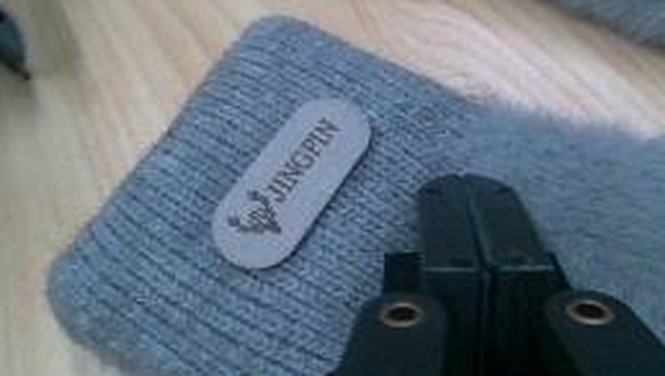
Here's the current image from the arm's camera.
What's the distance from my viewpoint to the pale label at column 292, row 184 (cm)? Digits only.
12.3
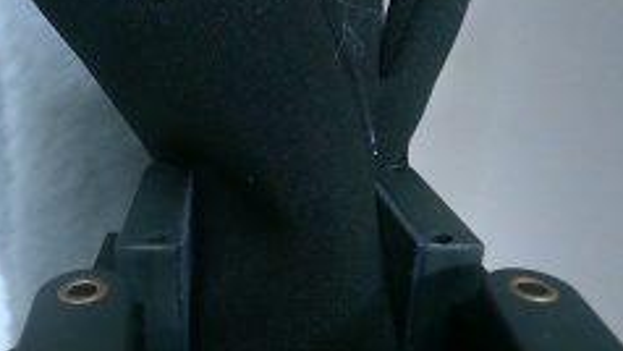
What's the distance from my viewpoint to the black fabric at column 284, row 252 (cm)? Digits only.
8.7
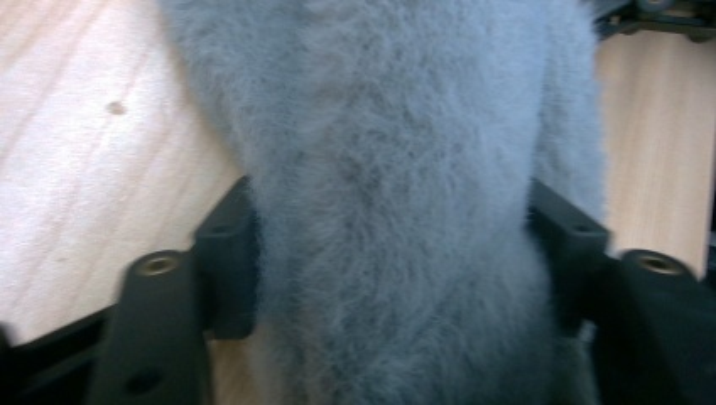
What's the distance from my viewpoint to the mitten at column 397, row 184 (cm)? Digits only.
7.9
